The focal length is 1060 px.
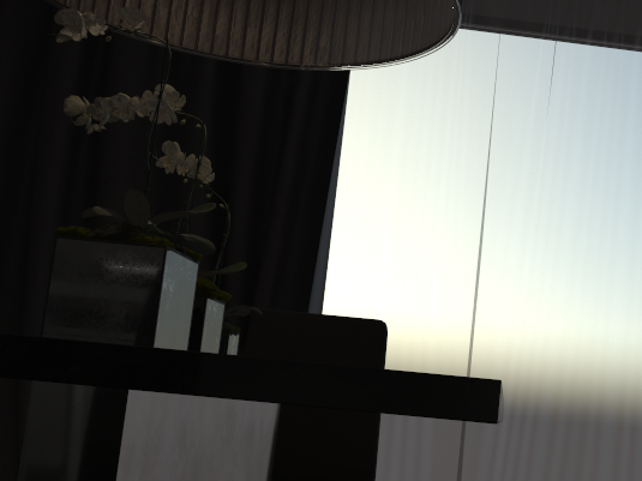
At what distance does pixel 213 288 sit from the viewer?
5.65 ft

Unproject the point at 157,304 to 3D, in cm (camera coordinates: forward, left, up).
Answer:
(145, 21, -8)

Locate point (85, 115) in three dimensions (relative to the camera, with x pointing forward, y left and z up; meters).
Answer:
(1.81, 0.37, 0.20)

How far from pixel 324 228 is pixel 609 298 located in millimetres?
1261

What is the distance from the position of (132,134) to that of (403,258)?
3.93 feet

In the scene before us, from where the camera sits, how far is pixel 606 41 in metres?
4.63

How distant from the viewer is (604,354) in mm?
4424

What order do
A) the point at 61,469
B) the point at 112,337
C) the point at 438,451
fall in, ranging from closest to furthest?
the point at 61,469 → the point at 112,337 → the point at 438,451

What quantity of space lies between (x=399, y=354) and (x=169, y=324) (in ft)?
9.88

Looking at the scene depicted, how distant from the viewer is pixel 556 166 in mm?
4517

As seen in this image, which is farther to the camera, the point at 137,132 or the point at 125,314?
the point at 137,132

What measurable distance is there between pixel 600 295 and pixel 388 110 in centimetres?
121

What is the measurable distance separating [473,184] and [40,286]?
1.78 m

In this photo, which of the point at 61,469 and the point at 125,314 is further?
the point at 125,314

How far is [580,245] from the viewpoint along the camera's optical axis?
14.5 feet

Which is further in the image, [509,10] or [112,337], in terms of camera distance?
[509,10]

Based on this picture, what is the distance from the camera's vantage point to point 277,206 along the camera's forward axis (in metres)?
4.37

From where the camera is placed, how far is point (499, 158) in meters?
4.55

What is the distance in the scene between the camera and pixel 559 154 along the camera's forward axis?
4532mm

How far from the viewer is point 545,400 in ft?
14.4

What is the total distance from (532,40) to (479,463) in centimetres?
187

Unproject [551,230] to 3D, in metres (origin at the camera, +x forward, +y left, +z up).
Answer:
(4.48, -0.99, 0.05)

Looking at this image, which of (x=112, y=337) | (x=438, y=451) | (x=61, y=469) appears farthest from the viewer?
(x=438, y=451)
